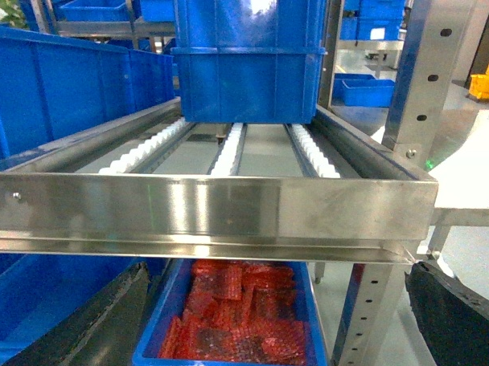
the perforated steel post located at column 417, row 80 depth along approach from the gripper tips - 33.9 centimeters
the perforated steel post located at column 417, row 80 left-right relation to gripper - Right
